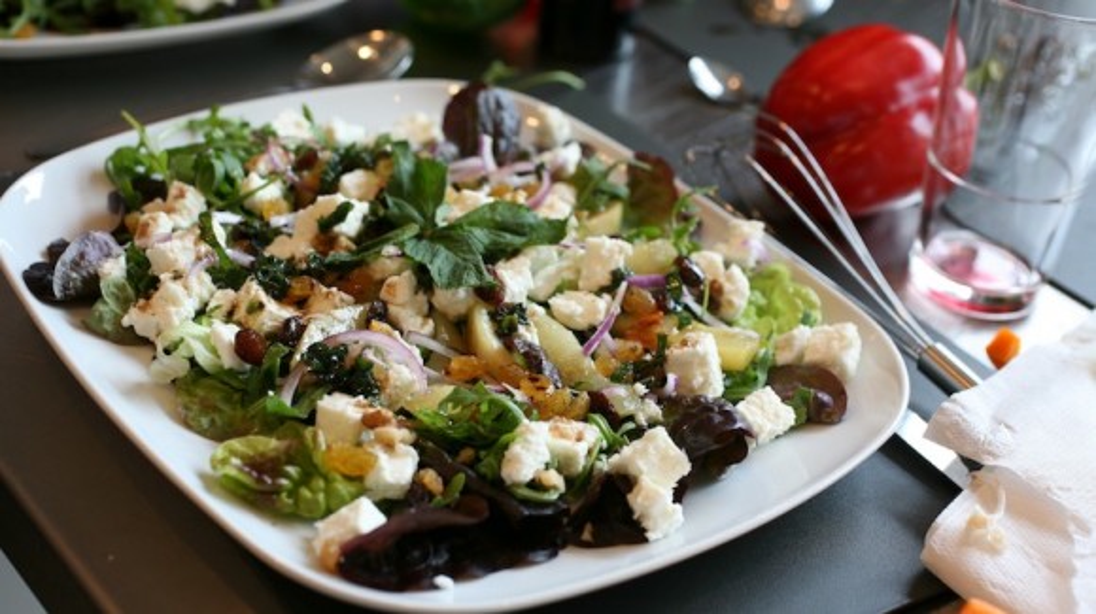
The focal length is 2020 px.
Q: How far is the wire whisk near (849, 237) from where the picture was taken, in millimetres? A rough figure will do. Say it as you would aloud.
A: seven hundred ninety-four millimetres
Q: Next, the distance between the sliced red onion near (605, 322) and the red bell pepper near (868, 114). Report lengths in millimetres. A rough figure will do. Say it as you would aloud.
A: one hundred ninety millimetres
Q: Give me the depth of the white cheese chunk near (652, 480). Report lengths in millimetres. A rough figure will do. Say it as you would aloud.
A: six hundred thirty-eight millimetres
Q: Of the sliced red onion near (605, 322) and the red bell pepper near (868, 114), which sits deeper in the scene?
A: the red bell pepper
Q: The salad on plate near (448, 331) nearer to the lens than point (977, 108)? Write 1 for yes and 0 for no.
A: 1
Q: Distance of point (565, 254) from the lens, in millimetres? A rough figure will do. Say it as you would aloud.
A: seven hundred forty-eight millimetres
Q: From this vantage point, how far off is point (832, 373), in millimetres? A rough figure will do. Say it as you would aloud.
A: seven hundred five millimetres
